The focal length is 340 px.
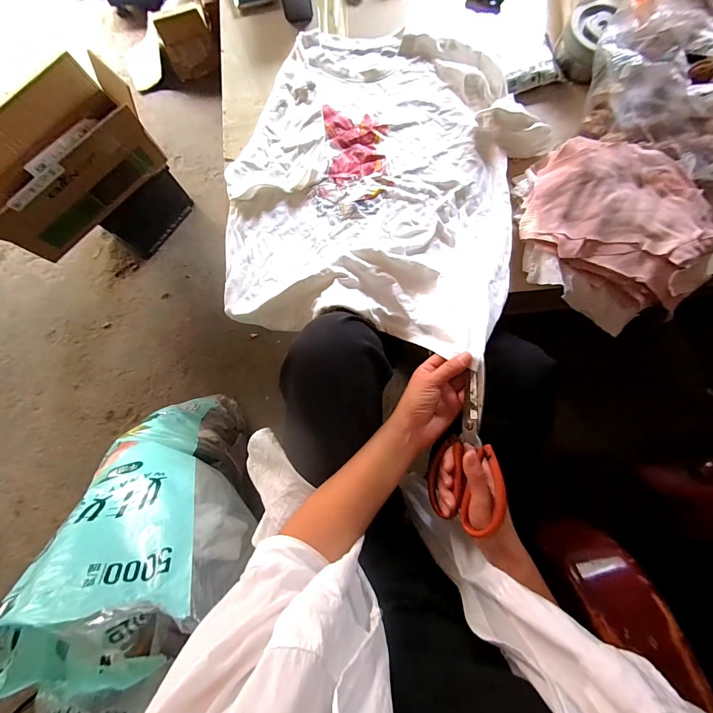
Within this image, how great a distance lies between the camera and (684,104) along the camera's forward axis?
494 mm

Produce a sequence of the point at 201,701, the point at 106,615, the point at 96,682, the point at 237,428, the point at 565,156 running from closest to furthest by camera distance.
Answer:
the point at 201,701, the point at 106,615, the point at 96,682, the point at 565,156, the point at 237,428

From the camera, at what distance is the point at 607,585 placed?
1.205 feet

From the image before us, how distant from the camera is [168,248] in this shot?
1.022 meters

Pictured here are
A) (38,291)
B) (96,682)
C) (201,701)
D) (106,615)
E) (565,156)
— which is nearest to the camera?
(201,701)

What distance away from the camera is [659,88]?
1.615 ft

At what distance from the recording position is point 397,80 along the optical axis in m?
0.584

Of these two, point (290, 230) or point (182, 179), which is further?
point (182, 179)

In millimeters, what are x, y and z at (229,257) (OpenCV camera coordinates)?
(-201, -157, 537)

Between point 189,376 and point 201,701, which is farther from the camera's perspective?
point 189,376

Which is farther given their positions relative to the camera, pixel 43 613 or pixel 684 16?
pixel 684 16

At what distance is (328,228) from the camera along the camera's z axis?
542 millimetres

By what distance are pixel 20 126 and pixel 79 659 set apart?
97.2 cm

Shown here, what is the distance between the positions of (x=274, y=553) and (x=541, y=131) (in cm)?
68.6

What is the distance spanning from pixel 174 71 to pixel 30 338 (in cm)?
91.8

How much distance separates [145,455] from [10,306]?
81.4cm

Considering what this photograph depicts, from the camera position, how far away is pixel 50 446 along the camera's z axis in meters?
0.945

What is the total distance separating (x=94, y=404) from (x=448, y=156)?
42.62 inches

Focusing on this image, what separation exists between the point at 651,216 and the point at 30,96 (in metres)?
1.144

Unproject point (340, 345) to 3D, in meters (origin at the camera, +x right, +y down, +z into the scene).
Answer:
(-0.020, -0.013, 0.413)

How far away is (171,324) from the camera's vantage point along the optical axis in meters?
0.987

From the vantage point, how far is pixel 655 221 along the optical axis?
1.548ft

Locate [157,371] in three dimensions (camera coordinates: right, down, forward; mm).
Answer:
(-575, 45, 972)
